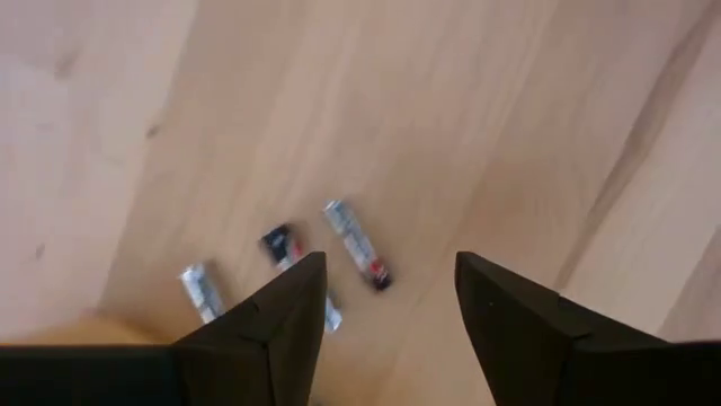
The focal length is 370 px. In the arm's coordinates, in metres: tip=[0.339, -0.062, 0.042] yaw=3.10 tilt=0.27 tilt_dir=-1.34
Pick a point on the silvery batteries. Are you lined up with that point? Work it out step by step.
Silvery batteries: at (355, 244)
Where the gripper would land: (395, 239)
Offset right in the picture ≈ -0.018 m
Offset up in the picture ≈ -0.002 m
Picture right, in the arm's axes = (cos(yaw), sin(yaw)) = (cos(3.10), sin(3.10)) = (-0.999, 0.042)
Picture up, in the arm's axes = (-sin(yaw), cos(yaw)) = (-0.042, -0.999)
Move = offset right · picture right + offset up · picture up = -0.018 · (-0.999, 0.042) + (-0.002) · (-0.042, -0.999) = (0.018, 0.001) m
Goal = tip + move = (0.339, -0.062) + (0.018, 0.001) = (0.357, -0.061) m
Length of the move = √(0.018² + 0.001²) = 0.018 m
Lined up (within 0.02 m)? 0.018 < 0.02, so yes
